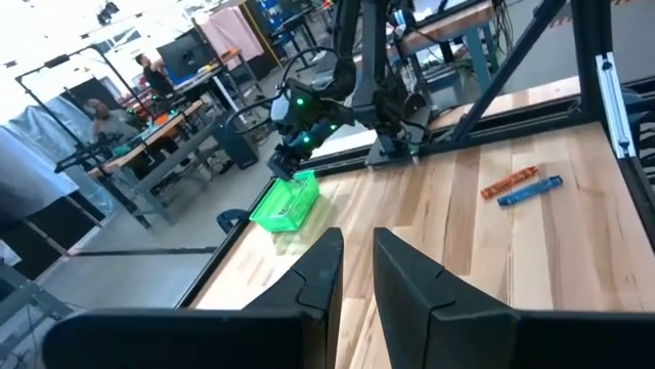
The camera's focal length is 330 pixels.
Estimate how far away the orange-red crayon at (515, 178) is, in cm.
52.2
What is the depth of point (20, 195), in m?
3.70
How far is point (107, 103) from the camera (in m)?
3.69
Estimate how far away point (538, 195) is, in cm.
48.0
